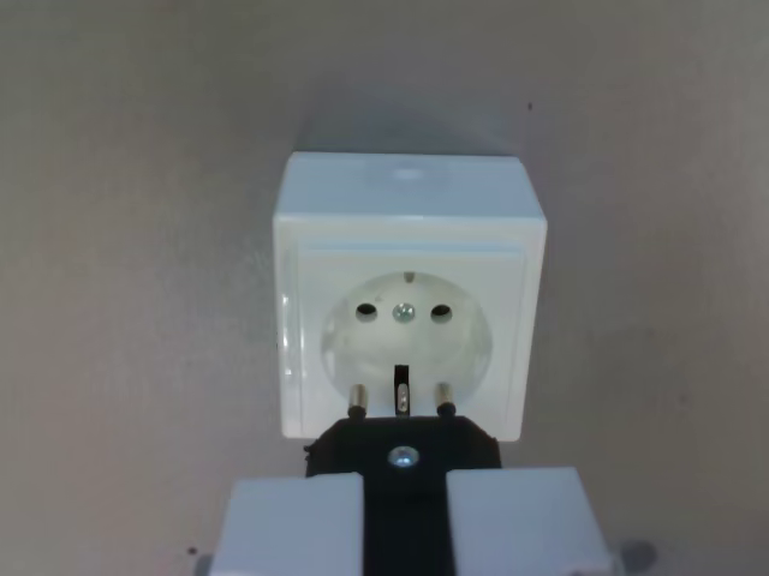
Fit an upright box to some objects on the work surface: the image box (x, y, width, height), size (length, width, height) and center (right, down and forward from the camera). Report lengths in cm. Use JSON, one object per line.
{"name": "white power socket", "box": [273, 152, 274, 288], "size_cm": [5.8, 5.8, 5.3], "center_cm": [0.4, -0.1, 18.7]}

